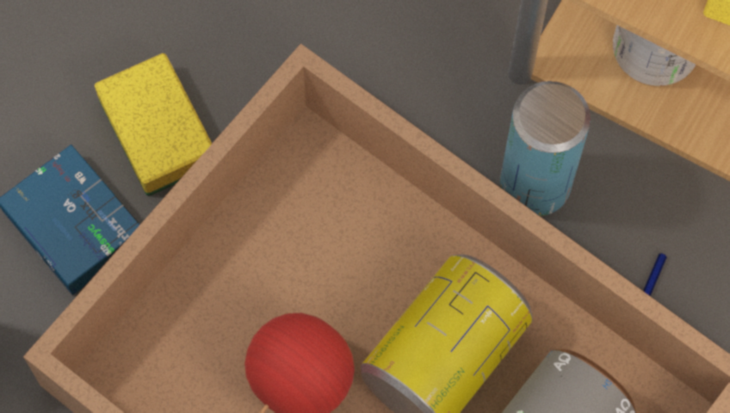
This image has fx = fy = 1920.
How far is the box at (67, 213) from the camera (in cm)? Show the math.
True size ≈ 8.9 cm
Edge pixels: (33, 172), (107, 261)
Size in the image = √((107 − 33)² + (261 − 172)²) = 116 px
Depth = focal length × true size / size in the image = 1920 × 8.9 / 116 = 147.3 cm
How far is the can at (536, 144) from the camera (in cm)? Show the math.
True size ≈ 5.2 cm
Edge pixels: (508, 136), (579, 157)
Size in the image = √((579 − 508)² + (157 − 136)²) = 74 px
Depth = focal length × true size / size in the image = 1920 × 5.2 / 74 = 134.9 cm
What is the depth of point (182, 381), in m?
1.38
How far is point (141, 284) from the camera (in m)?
1.38
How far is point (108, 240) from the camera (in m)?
1.39
